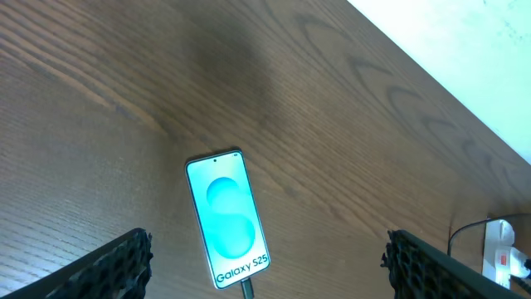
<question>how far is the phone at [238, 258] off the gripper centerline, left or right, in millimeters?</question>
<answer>It's 33 millimeters left.</answer>
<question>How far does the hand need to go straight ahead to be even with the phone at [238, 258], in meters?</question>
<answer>0.151 meters or so.</answer>
